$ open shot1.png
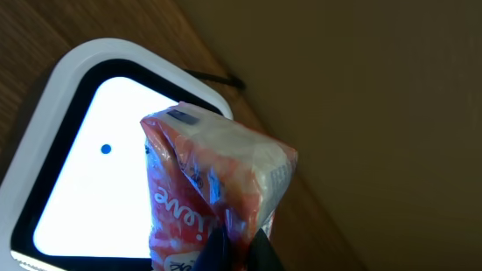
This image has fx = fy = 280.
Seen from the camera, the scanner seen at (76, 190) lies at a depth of 106 mm.
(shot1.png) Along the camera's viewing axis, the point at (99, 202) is 113 mm out.
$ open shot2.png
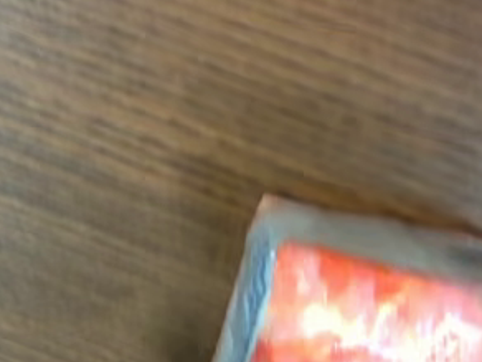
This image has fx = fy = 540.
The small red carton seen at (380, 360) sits 104 mm from the camera.
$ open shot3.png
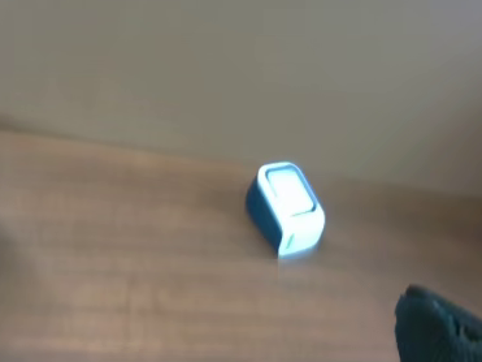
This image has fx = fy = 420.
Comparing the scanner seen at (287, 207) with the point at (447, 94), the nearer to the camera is the scanner seen at (287, 207).
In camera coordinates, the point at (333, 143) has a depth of 822 mm.
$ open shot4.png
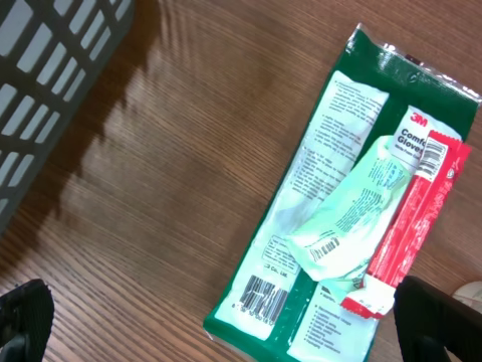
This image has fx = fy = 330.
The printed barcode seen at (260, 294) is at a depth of 272 mm.
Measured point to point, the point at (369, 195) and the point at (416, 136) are 79 mm apart.
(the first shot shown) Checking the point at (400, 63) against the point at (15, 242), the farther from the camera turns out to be the point at (400, 63).
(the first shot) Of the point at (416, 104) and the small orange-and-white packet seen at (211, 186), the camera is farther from the point at (416, 104).
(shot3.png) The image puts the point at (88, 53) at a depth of 608 mm.
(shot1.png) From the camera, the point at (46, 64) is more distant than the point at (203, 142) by 72 mm.
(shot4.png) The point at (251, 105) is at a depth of 297 mm.
